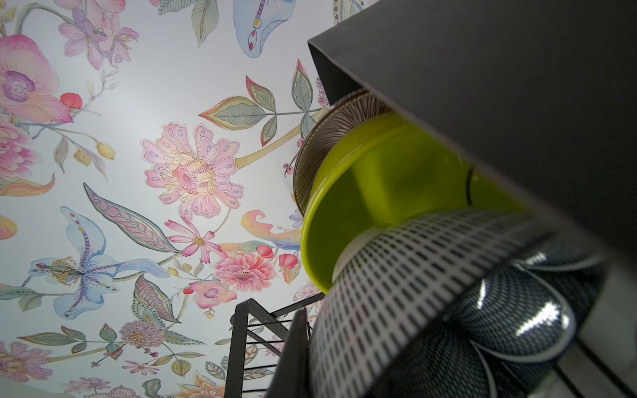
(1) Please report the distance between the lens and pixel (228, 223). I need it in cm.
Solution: Roughly 41 cm.
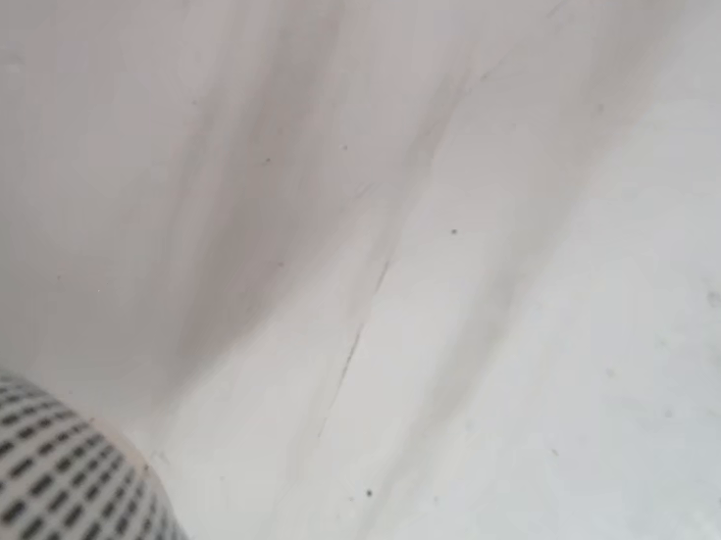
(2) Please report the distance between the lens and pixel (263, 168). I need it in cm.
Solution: Roughly 16 cm.
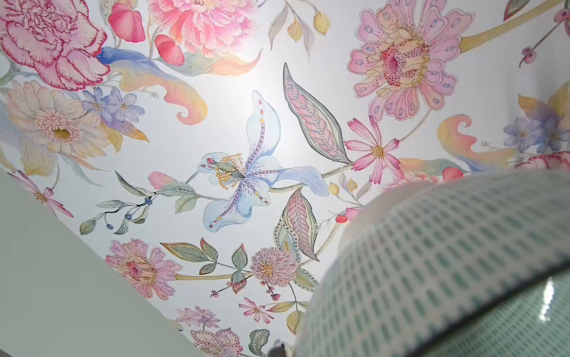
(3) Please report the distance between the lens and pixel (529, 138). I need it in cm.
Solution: Roughly 45 cm.
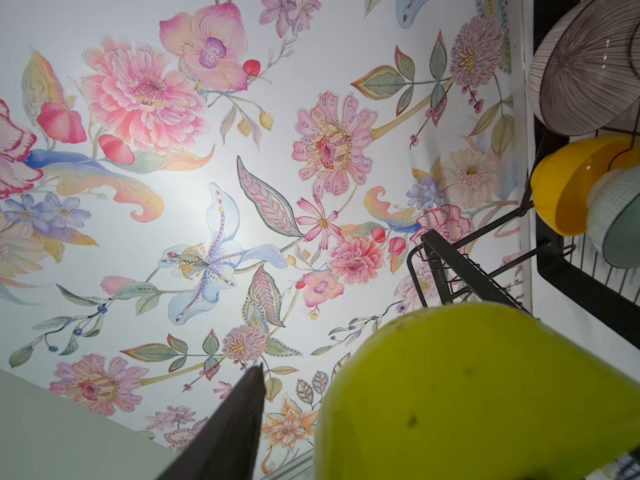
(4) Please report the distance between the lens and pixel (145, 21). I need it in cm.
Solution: Roughly 30 cm.
